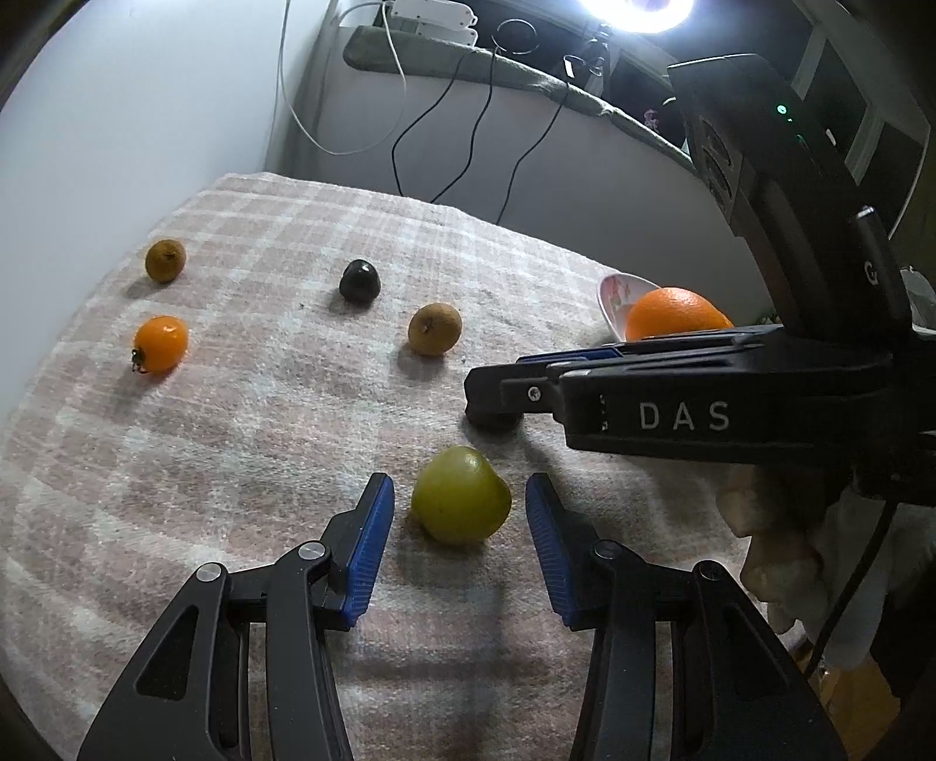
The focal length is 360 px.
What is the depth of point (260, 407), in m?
0.130
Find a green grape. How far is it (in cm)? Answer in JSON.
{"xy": [461, 502], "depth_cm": 11.0}
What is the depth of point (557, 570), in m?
0.077
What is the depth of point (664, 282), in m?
0.689
